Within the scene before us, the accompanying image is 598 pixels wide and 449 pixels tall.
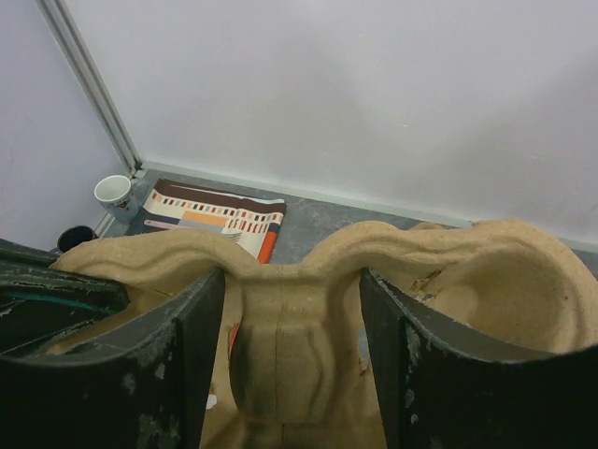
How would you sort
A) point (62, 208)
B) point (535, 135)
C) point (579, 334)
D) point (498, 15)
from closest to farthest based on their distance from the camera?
point (579, 334)
point (498, 15)
point (535, 135)
point (62, 208)

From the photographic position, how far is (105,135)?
79.8 cm

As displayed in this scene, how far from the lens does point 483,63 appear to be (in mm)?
526

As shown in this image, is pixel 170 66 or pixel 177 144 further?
pixel 177 144

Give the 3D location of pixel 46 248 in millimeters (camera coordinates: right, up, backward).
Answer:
(-492, -45, -708)

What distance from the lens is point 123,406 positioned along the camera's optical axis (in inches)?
2.37

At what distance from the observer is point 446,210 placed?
0.772 m

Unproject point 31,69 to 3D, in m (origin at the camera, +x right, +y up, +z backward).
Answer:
(-0.447, 0.261, -0.607)

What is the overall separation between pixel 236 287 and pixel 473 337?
3.51 inches

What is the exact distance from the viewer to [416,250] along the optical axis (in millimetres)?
128

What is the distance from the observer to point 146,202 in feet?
2.589

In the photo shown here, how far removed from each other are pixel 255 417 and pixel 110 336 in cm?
8.0

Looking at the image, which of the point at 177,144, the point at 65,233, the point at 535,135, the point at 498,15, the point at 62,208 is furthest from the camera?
the point at 177,144

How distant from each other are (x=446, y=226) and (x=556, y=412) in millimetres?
759

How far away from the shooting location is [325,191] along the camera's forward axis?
2.671 ft

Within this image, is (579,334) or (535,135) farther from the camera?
(535,135)

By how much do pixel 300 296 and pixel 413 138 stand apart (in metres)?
0.589

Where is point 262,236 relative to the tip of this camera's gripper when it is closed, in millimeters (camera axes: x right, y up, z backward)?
(-69, -1, -588)

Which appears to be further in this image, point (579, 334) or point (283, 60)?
point (283, 60)

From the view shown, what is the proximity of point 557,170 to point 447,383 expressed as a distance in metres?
0.722

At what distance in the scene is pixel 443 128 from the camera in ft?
2.050

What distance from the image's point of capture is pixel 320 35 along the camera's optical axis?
554mm

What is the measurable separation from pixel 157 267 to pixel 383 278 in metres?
0.087

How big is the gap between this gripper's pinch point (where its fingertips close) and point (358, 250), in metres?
0.033

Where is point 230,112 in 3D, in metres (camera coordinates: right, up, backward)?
(-0.131, 0.221, -0.715)

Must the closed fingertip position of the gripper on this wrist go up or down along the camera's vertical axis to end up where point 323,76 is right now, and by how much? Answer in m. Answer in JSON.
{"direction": "up", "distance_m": 0.269}

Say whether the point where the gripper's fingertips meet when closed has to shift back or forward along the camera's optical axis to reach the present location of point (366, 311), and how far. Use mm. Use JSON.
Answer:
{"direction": "back", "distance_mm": 18}
